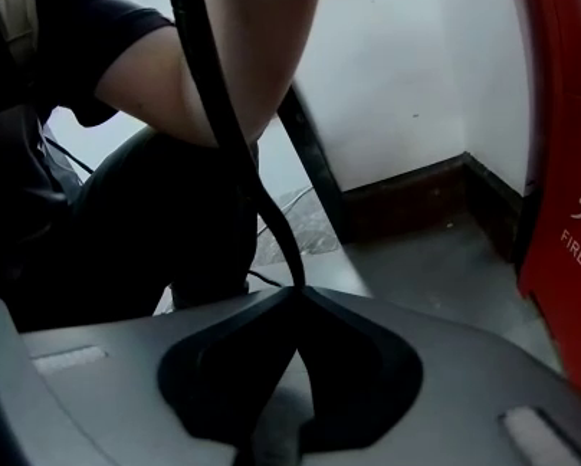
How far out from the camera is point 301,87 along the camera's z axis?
35.3 cm

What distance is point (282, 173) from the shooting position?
3.074 feet

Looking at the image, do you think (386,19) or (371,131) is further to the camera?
(371,131)

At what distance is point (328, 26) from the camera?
26.7 cm

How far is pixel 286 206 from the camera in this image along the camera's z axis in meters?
0.891

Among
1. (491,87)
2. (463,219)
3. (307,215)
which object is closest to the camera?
(491,87)

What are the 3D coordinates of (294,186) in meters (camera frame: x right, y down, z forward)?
(0.015, -0.209, 0.965)

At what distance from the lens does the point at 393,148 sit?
0.409 metres

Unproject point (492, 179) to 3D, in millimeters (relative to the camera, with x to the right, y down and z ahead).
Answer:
(377, -79, 305)

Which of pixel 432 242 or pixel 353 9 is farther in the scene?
pixel 432 242

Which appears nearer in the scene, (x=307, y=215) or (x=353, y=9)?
(x=353, y=9)

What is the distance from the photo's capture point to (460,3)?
0.498ft

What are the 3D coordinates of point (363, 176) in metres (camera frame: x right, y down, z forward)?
(0.166, -0.125, 0.466)

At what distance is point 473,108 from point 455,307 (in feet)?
1.225

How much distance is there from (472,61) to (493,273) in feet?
1.296

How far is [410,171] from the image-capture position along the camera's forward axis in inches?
17.15

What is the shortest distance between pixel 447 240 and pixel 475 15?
447 mm

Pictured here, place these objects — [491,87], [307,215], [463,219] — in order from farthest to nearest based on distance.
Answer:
[307,215] → [463,219] → [491,87]

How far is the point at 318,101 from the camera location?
0.368 metres

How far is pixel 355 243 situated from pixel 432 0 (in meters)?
0.575

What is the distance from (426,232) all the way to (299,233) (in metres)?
0.386

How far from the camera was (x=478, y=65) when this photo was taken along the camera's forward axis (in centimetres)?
20.8

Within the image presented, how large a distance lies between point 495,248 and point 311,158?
439 millimetres
